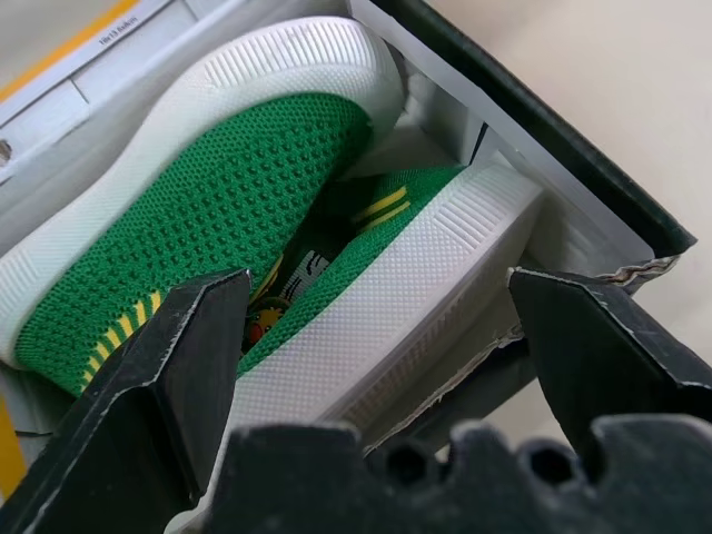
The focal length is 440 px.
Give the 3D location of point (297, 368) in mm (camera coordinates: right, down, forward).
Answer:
(-13, 25, 109)

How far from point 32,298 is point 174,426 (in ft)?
0.31

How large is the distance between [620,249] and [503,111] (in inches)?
1.63

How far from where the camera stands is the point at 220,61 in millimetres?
124

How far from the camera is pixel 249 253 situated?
0.12 meters

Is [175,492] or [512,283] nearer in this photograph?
[175,492]

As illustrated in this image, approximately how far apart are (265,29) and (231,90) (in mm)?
20

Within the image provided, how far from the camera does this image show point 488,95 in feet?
0.32

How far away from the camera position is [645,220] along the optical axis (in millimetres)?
87

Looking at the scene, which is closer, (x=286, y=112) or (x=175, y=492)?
(x=175, y=492)

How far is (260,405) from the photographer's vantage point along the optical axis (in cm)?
10.7

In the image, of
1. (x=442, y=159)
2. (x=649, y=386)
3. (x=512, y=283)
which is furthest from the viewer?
(x=442, y=159)

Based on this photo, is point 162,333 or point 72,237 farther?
point 72,237

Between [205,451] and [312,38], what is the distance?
10.6 cm

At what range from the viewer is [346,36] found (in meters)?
0.12

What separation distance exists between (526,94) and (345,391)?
0.08m

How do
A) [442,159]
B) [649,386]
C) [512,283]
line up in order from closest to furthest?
[649,386]
[512,283]
[442,159]

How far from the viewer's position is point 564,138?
91 millimetres

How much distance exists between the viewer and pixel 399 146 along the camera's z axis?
160mm

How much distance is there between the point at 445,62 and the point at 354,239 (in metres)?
0.05

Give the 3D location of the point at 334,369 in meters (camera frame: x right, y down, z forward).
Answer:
(-0.004, 0.025, 0.107)

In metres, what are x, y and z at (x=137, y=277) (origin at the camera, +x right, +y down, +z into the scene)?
(-0.060, 0.003, 0.123)

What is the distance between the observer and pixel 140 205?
0.13 meters
